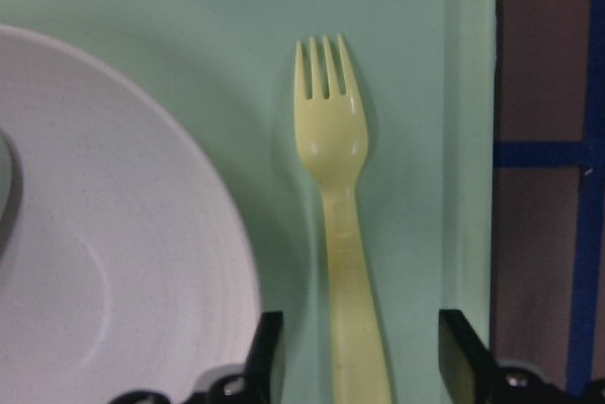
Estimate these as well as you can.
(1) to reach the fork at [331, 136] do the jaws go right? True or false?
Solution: False.
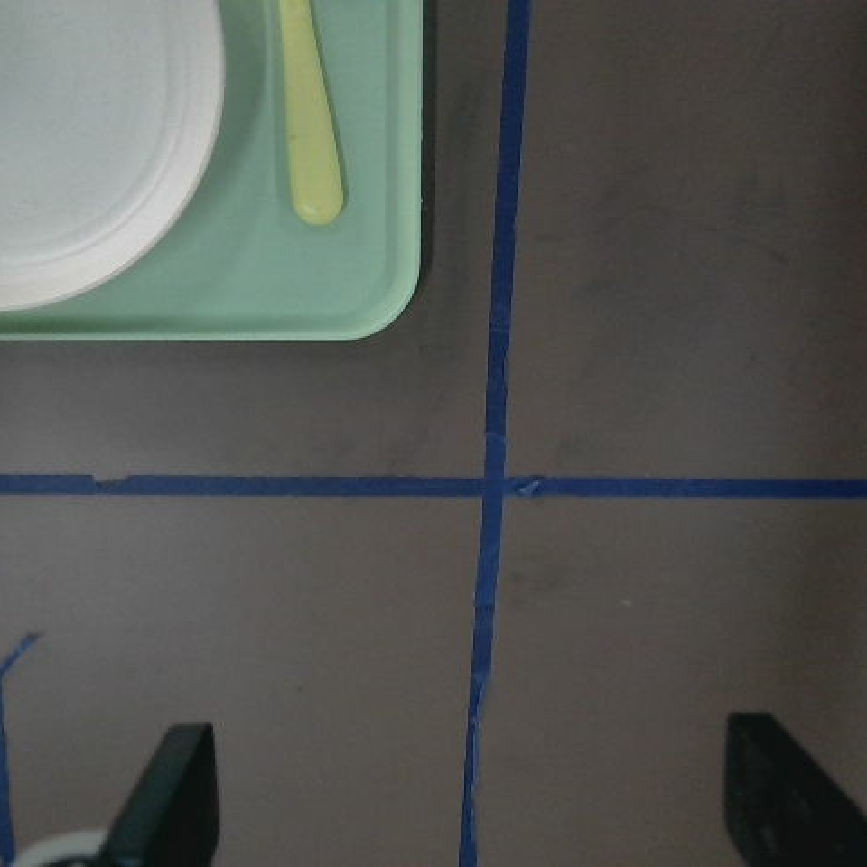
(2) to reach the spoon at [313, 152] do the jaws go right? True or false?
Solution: False.
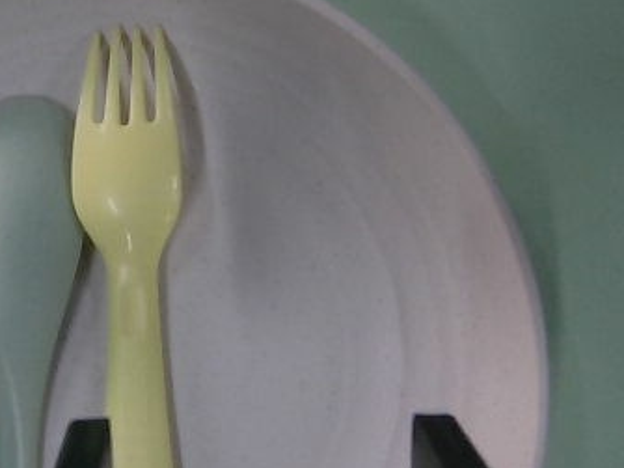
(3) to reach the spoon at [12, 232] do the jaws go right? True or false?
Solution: False.
